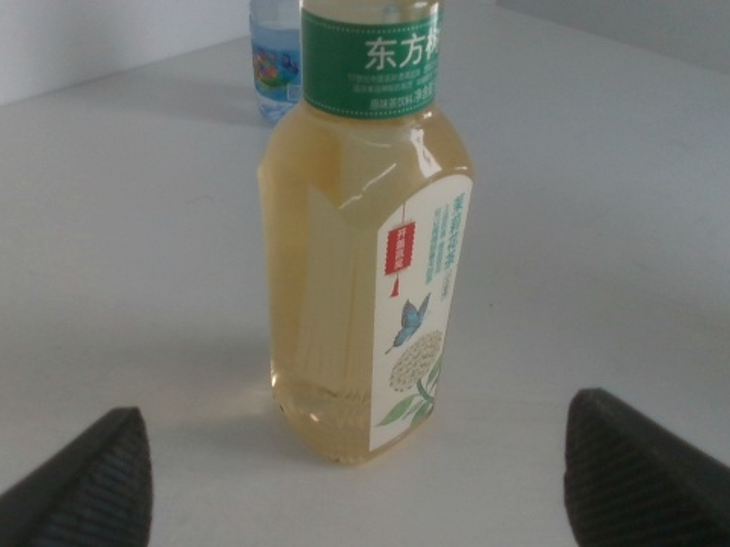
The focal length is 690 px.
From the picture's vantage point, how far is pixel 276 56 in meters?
0.493

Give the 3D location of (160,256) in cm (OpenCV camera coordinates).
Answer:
(-11.8, -1.0, 39.4)

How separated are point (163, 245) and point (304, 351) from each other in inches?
7.19

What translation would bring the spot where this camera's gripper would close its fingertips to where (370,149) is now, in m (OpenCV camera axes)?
(0.001, -0.065, 0.079)

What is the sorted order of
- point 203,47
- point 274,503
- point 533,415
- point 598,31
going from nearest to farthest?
1. point 274,503
2. point 533,415
3. point 203,47
4. point 598,31

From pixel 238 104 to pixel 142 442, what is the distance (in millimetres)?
479

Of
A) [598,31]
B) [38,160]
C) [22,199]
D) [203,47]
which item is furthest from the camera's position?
[598,31]

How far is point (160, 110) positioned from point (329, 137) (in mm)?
389

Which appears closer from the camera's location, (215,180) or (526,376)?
(526,376)

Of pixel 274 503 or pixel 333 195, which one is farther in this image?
pixel 274 503

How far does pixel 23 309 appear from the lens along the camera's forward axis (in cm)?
35.4

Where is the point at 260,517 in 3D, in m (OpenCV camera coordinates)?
(-0.040, 0.094, 0.264)

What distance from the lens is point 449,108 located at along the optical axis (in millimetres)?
562

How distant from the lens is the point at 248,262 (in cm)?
39.3

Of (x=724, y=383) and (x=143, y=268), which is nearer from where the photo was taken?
(x=724, y=383)

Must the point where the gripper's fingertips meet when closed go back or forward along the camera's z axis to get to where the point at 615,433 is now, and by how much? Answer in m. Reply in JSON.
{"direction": "back", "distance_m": 0.020}

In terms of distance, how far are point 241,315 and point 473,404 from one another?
12.7 cm

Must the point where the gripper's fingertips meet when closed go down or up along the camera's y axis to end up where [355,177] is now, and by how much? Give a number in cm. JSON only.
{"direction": "up", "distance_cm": 5.7}

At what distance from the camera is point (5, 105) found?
545mm

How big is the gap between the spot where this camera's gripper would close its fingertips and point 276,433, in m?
0.187

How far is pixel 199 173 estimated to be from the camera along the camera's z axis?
18.51 inches

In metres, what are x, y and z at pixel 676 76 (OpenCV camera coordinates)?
(0.277, -0.176, 0.625)

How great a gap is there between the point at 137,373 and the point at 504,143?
321 mm

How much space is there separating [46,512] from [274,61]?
1.483ft

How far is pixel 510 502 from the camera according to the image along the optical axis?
273mm

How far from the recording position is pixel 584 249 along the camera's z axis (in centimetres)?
41.0

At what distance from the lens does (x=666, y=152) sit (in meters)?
0.508
